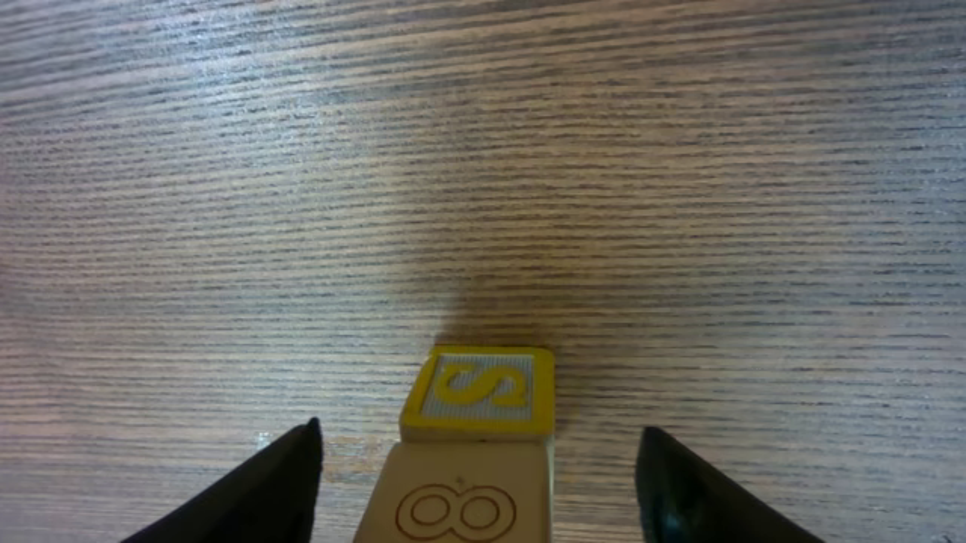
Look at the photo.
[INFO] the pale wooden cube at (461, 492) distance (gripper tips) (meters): 0.015
